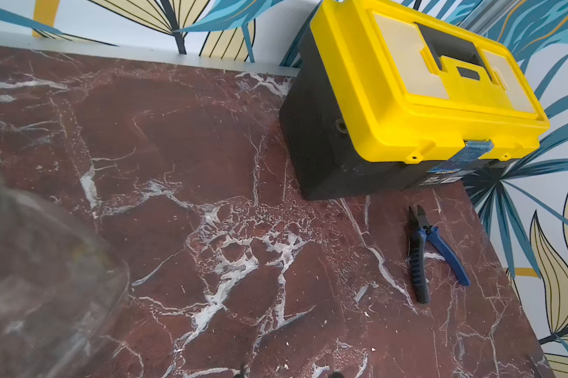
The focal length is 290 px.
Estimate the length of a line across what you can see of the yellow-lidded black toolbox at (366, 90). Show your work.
Real span ≈ 36.3 cm
Edges: (283, 103), (519, 68)
Span in pixels = sqrt((519 - 283)^2 + (103 - 68)^2) = 239 px
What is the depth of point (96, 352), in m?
0.245
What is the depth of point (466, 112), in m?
0.308
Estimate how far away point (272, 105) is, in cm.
43.7
